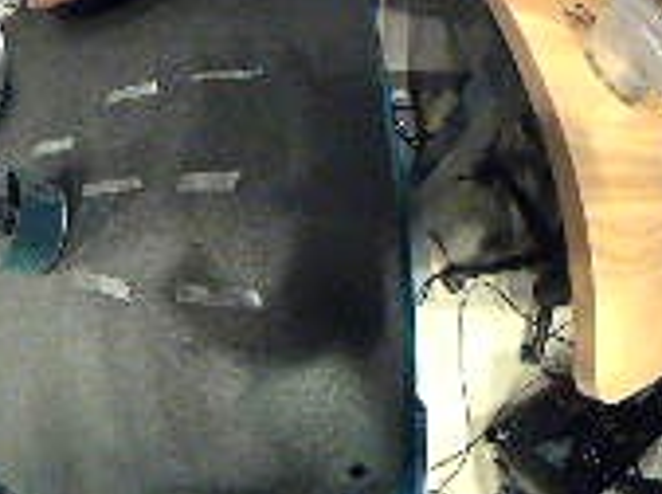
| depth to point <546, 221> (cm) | 86.1 |
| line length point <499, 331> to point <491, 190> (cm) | 50.2 |
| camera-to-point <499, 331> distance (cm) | 92.6 |
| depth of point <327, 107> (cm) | 16.5 |
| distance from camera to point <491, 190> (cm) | 100.8 |
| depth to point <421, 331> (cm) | 93.8 |
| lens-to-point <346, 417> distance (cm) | 14.0 |
